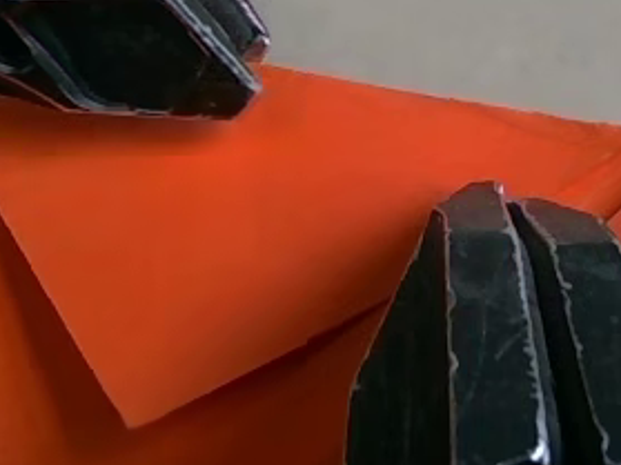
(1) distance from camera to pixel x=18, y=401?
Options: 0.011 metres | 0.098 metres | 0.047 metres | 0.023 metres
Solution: 0.098 metres
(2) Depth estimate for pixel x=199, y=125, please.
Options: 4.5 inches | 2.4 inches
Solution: 4.5 inches
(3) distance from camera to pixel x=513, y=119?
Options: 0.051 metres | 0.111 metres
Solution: 0.111 metres
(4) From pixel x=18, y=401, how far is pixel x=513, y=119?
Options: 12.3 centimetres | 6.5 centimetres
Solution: 6.5 centimetres
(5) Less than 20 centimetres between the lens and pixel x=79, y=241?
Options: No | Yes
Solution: Yes
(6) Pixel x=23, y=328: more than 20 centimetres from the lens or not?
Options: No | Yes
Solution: No
